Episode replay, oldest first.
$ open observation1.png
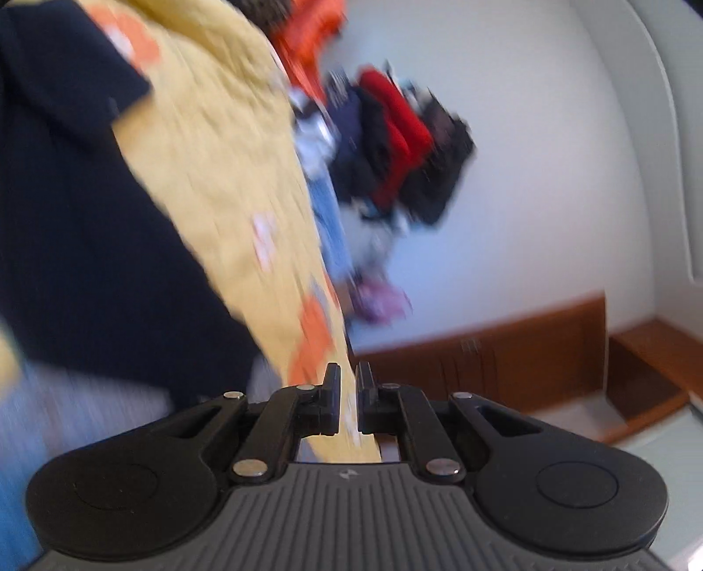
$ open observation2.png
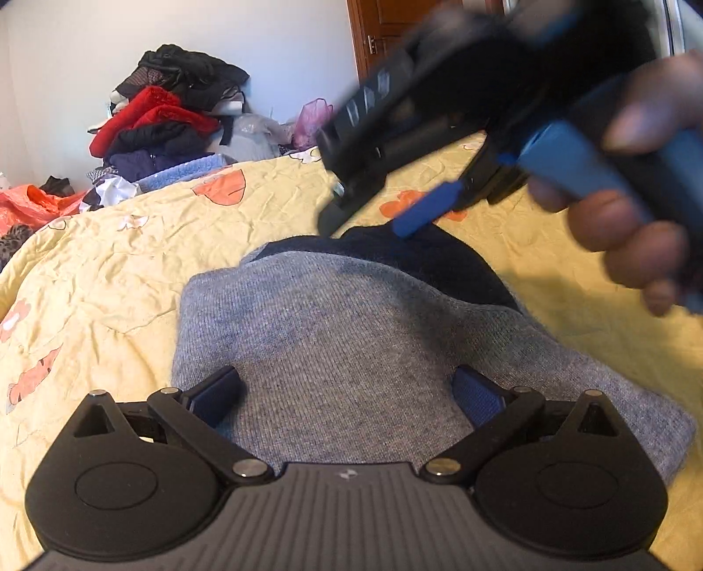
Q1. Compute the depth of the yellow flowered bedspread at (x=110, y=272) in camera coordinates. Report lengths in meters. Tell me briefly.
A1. About 0.3 metres from the camera.

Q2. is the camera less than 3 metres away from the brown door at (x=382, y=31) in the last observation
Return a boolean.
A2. True

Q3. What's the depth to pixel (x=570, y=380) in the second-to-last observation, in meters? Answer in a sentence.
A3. Its depth is about 2.1 metres.

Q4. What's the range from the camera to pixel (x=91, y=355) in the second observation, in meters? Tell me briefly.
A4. Estimated at 0.2 metres.

